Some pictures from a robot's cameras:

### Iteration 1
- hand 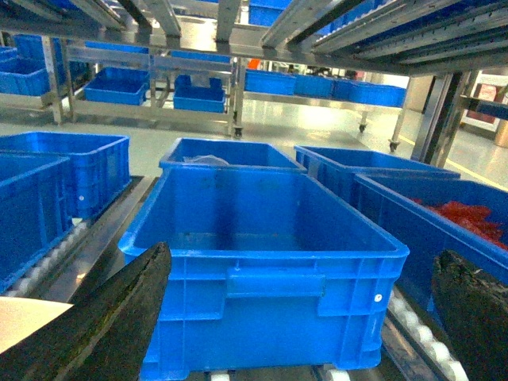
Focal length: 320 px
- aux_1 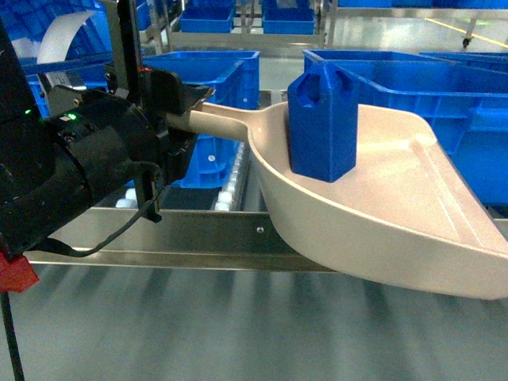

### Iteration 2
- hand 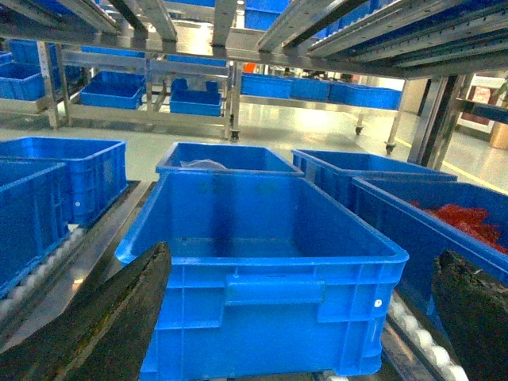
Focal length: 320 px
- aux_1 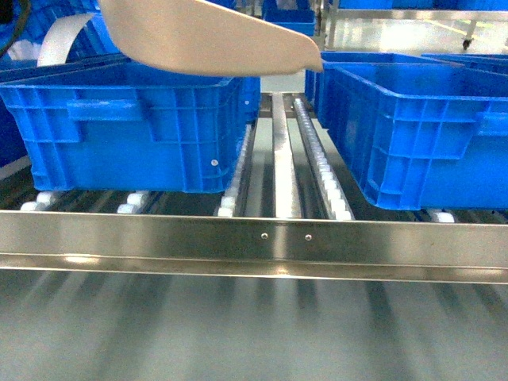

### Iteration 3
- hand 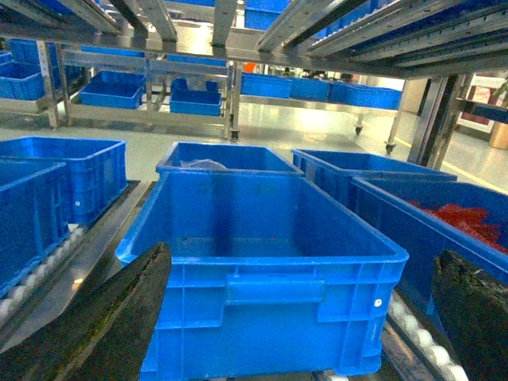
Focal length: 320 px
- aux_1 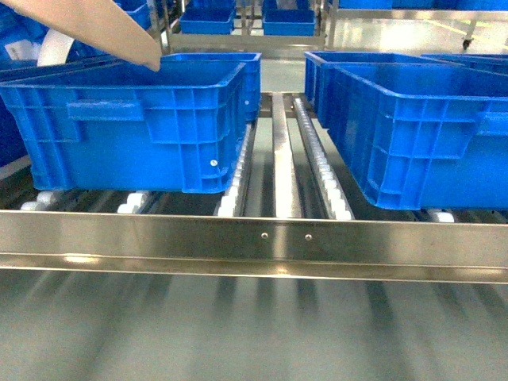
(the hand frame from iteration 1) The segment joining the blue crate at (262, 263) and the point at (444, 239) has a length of 32.6 centimetres.
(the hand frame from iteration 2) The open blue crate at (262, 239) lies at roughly 77.5 centimetres from the camera.
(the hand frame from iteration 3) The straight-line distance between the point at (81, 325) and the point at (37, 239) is 65.1 centimetres.
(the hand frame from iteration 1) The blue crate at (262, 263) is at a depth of 33.1 centimetres.
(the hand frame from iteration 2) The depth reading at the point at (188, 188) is 71.2 centimetres.
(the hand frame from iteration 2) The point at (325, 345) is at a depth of 37.5 centimetres.
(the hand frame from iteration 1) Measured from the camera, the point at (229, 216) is 75.8 centimetres away.
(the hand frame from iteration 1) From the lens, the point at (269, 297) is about 34.9 centimetres away.
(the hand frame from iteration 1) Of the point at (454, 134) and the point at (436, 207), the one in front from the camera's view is the point at (436, 207).
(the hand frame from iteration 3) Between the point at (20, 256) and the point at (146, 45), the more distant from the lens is the point at (146, 45).
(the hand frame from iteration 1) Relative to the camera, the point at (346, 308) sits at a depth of 37.4 centimetres.
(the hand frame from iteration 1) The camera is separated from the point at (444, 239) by 49.1 centimetres.
